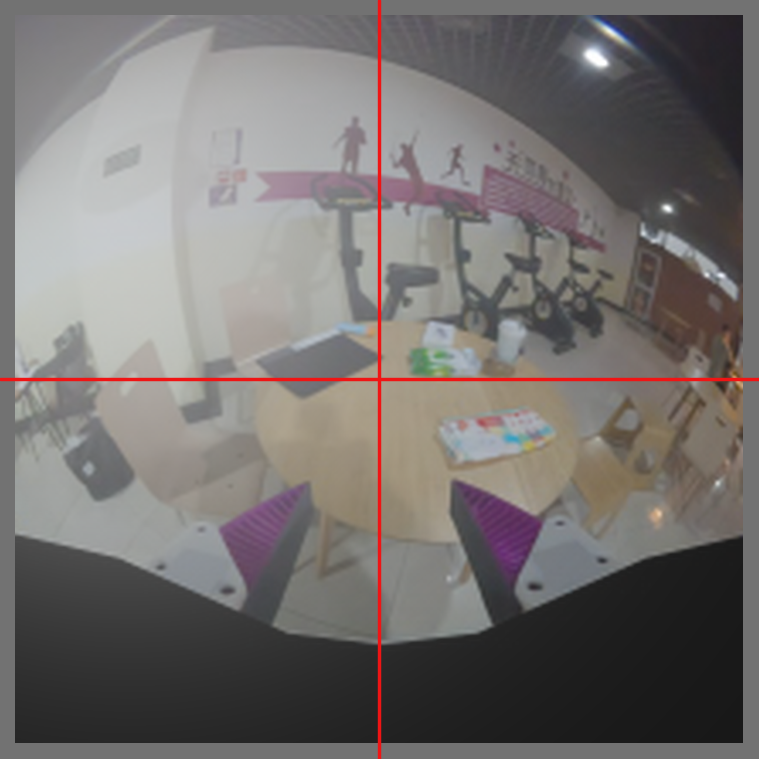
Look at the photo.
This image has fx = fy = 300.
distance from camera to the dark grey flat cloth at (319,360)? It's roughly 89 centimeters from the lens.
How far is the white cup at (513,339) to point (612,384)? Roughly 271 centimeters.
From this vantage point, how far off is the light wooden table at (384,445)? Around 62 centimeters.
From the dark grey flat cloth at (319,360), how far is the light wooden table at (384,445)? 38 centimeters
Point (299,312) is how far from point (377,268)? roughly 78 centimeters
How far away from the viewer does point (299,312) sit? It's 238 centimeters away.
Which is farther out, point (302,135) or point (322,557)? Point (302,135) is more distant.
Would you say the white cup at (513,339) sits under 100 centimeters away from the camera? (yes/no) yes
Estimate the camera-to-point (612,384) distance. Close to 251 centimeters.
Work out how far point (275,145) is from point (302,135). Straight line: 21 centimeters.
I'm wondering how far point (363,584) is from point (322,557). That's roughly 22 centimeters.
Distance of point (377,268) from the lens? Point (377,268) sits about 250 centimeters away.
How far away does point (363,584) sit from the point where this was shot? The depth is 98 centimeters.
